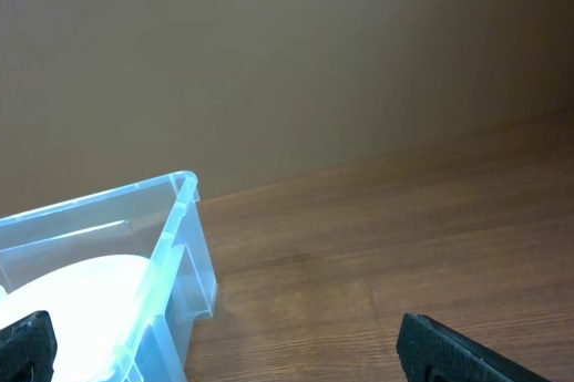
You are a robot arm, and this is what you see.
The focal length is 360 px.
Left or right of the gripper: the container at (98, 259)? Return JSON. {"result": "left"}
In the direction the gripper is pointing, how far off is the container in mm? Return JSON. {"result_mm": 266}
